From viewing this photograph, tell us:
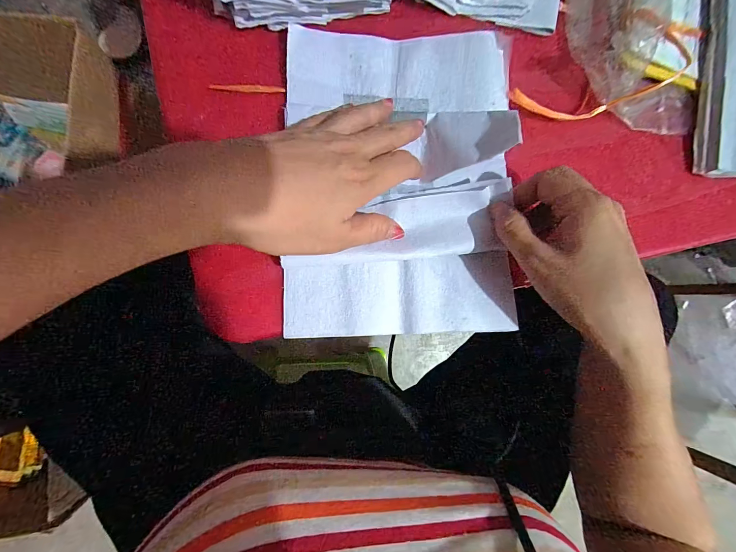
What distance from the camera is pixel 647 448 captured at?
0.225 m

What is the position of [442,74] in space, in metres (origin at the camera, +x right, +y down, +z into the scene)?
(0.060, -0.163, 0.260)

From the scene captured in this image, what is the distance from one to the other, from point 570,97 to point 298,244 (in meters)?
0.291

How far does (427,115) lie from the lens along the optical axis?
0.864 ft

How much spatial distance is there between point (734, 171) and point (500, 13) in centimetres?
24.9

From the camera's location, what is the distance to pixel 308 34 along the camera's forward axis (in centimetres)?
24.5

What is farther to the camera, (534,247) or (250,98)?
(250,98)

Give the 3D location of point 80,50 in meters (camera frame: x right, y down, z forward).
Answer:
(-0.416, -0.326, 0.463)

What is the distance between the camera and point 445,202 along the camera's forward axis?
243 mm

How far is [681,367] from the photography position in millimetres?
922

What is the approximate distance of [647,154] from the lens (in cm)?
29.8

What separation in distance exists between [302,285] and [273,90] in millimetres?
153

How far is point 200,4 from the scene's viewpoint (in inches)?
9.37

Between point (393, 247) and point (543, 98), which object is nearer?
point (393, 247)

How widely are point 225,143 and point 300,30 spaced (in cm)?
15.3

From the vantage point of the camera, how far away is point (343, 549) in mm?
153

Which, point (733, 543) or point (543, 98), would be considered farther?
point (733, 543)

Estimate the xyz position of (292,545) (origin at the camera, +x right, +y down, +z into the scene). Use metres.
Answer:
(-0.035, 0.125, 0.148)

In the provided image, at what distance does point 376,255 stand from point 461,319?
81 mm

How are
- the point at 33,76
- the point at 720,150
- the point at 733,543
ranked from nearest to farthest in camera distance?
the point at 720,150
the point at 33,76
the point at 733,543

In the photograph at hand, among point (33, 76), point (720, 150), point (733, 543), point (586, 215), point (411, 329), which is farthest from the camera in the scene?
point (733, 543)

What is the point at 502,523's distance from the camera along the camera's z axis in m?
0.181

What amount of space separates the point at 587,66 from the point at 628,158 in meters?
0.092
